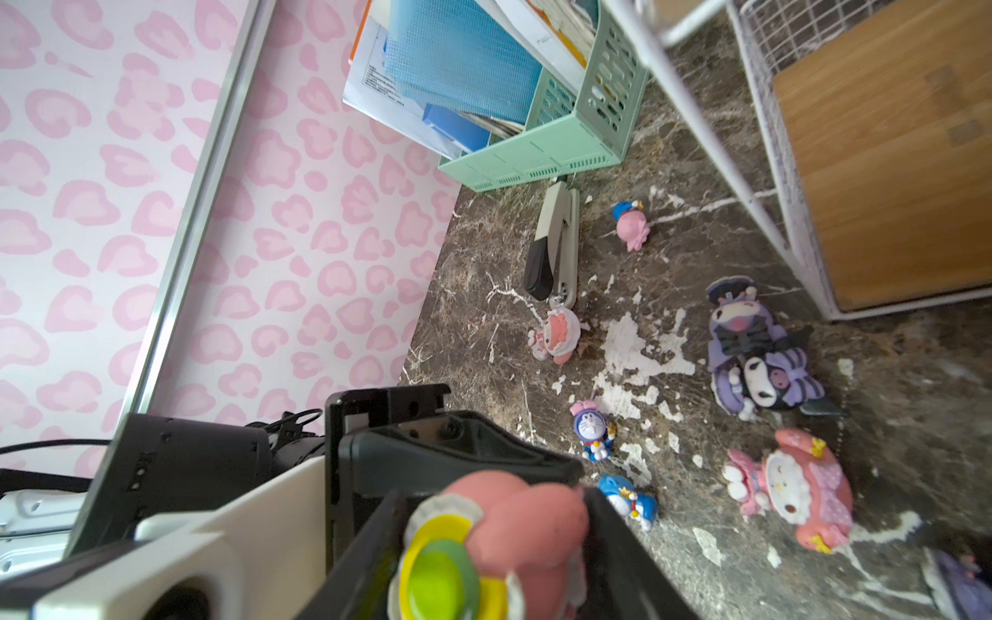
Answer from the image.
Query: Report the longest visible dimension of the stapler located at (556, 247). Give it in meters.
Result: Approx. 0.146 meters.
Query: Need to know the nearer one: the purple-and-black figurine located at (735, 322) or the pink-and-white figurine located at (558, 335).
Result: The purple-and-black figurine.
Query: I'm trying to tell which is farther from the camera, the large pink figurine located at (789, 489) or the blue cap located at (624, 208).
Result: The blue cap.
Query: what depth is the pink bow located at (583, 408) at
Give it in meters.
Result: Approx. 0.337 meters.
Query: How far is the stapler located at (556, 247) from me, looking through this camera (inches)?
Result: Approx. 16.0 inches.
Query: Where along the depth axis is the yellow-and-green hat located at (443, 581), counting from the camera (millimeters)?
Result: Approx. 69 millimeters.
